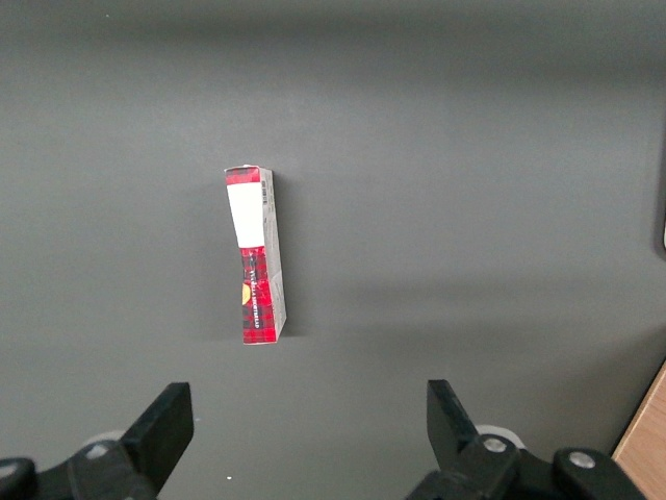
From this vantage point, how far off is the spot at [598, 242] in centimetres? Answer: 53 cm
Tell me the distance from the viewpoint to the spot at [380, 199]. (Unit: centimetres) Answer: 52 cm
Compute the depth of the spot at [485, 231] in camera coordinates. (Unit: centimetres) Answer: 53 cm
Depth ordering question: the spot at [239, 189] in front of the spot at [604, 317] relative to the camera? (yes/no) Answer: yes
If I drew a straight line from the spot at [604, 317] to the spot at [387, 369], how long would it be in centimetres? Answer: 31 cm
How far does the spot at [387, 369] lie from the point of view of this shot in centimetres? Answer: 57 cm
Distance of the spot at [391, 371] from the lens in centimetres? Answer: 57 cm
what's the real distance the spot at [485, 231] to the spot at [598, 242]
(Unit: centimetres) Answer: 15 cm
